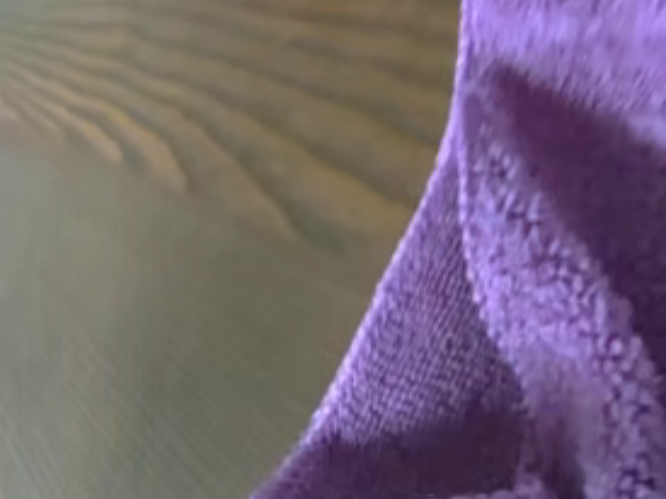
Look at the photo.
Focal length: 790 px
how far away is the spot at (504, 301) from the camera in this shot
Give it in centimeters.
11.8 cm
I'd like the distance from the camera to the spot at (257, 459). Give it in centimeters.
20.8 cm
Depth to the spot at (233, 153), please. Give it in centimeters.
26.1 cm
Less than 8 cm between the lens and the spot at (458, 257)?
No
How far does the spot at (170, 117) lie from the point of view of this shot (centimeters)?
30.5 cm
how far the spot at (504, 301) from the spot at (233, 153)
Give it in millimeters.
158 mm
